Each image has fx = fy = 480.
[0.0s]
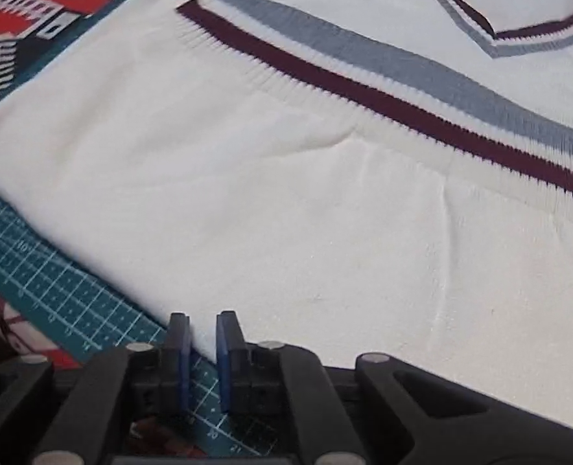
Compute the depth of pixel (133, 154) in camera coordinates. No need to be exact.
roughly 209 mm
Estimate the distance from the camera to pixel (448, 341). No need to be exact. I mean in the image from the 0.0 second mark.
roughly 169 mm
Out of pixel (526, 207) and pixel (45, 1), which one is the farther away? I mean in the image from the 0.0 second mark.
pixel (45, 1)
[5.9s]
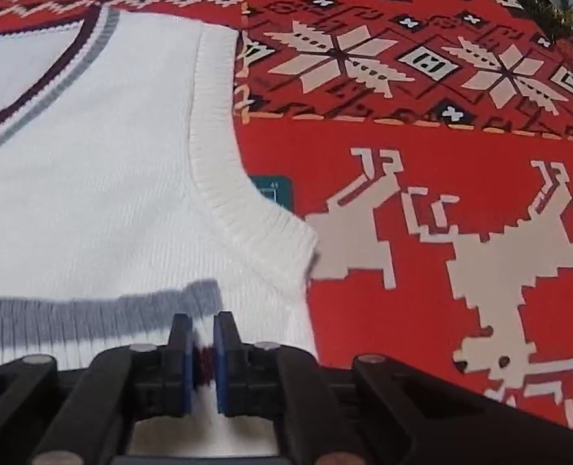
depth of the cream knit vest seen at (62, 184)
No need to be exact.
roughly 207 mm
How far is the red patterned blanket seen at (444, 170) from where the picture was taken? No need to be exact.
roughly 245 mm
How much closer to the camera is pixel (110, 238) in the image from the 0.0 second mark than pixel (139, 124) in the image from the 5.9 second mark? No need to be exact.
48 mm
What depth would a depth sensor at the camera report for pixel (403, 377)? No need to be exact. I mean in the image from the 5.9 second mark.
roughly 87 mm
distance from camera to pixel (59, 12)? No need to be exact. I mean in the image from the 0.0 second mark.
roughly 287 mm
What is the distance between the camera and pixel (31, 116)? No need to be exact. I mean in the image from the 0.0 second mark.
roughly 217 mm
